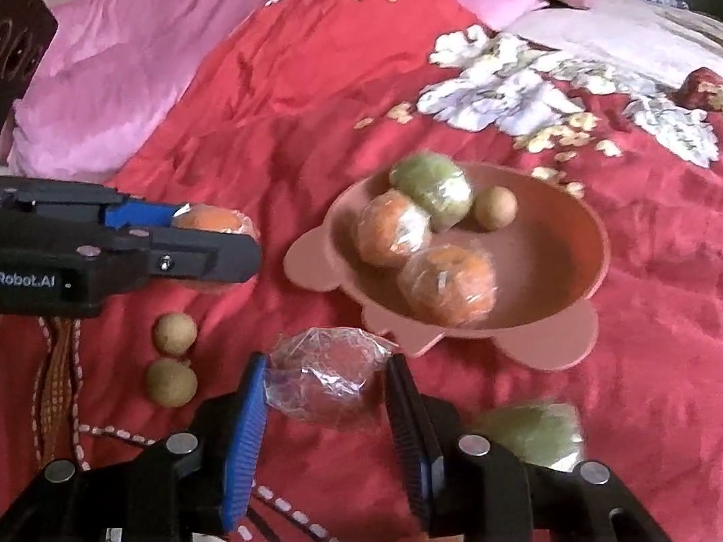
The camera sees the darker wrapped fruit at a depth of 10.7 centimetres.
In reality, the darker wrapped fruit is 3.0 centimetres wide.
